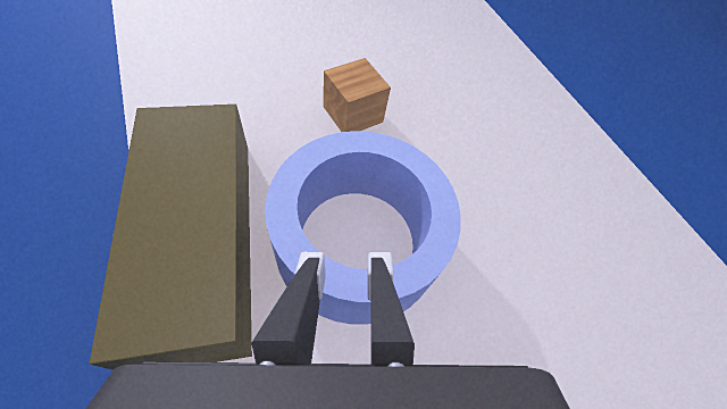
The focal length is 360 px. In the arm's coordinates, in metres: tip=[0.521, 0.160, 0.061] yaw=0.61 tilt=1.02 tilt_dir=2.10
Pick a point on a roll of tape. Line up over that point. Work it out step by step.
Roll of tape: pixel (375, 177)
Where the gripper would land if lowered straight down: (342, 285)
Offset right in the image: about 0.020 m
Offset up in the image: about 0.083 m
Image right, in the arm's axes = (cos(yaw), sin(yaw)) = (cos(0.61), sin(0.61)) = (0.820, 0.573)
Image up, in the arm's axes = (-sin(yaw), cos(yaw)) = (-0.573, 0.820)
Move = offset right * image right + offset up * image up = 0.020 * (0.820, 0.573) + 0.083 * (-0.573, 0.820) = (-0.031, 0.080) m
Target = tip + move = (0.521, 0.160) + (-0.031, 0.080) = (0.490, 0.240) m
Distance to move = sqrt((-0.031)^2 + 0.080^2) = 0.086 m
Lined up before the move (within 0.02 m)? 0.086 >= 0.02, so no
